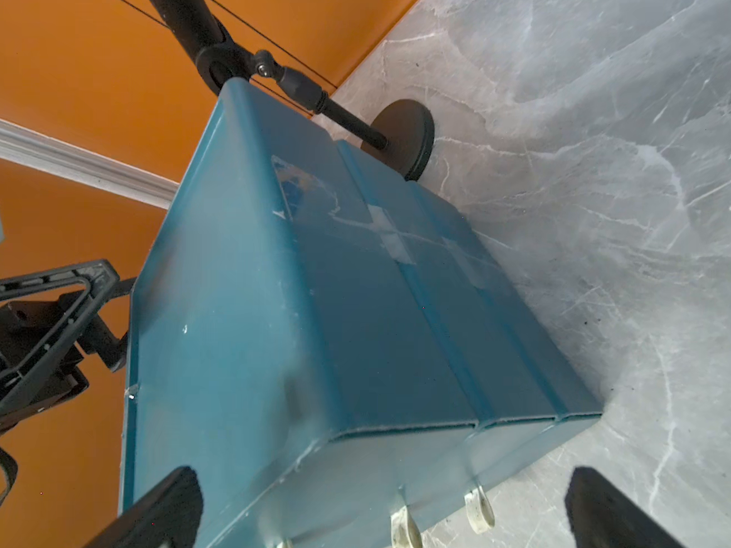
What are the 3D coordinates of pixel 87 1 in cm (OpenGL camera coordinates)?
(-35.7, 32.8, -50.3)

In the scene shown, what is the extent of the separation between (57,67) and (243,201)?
0.628m

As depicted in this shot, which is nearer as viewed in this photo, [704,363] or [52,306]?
[704,363]

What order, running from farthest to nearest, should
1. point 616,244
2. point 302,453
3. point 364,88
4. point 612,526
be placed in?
1. point 364,88
2. point 616,244
3. point 302,453
4. point 612,526

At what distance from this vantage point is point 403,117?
0.436m

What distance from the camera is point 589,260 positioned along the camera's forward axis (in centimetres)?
26.4

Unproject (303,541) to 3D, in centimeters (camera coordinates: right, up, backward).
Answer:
(-2.9, -11.7, -17.8)

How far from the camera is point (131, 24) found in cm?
53.0

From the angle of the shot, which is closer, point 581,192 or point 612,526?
point 612,526

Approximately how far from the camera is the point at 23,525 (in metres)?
0.534

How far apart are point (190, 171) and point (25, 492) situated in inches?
23.25

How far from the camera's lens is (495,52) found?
372mm

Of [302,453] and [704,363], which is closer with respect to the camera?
[302,453]

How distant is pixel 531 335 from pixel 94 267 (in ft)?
0.899

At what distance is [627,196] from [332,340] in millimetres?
243

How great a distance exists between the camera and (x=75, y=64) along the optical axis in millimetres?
577

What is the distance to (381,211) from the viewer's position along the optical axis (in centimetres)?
21.9

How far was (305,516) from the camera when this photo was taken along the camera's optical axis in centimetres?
14.9

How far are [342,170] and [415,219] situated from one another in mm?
59

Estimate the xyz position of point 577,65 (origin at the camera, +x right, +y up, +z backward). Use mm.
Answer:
(175, 160, -301)

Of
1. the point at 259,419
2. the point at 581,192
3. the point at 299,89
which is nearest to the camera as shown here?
the point at 259,419

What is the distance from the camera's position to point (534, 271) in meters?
0.293

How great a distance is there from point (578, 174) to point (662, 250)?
0.080 meters
